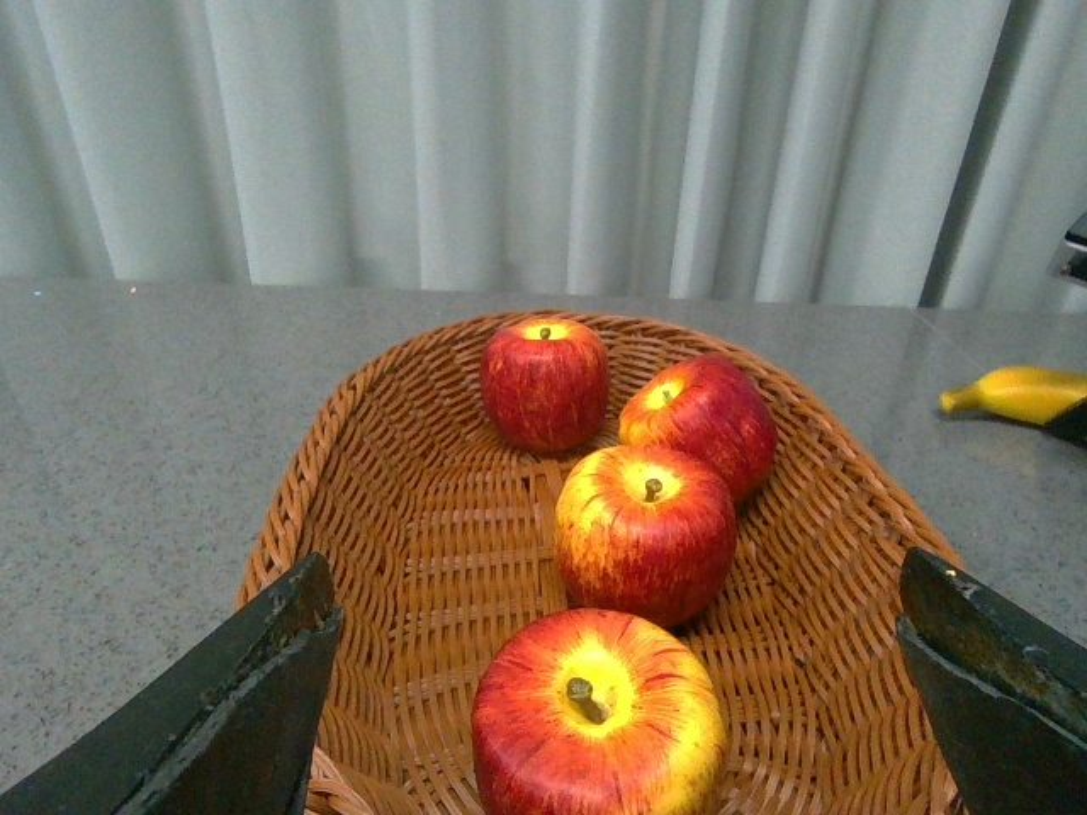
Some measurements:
Prompt: To grasp the red apple at (546, 364), what opening width is needed (m)? A rough figure will do. Digits only.
Response: 0.07

Prompt: Which of these two is further from the camera: the apple basket at (428, 517), the banana at (1025, 394)?
Response: banana

Prompt: I'd like the distance from the camera to the red apple at (546, 364). Report lengths in m. A rough figure will do. Digits only.
Response: 0.34

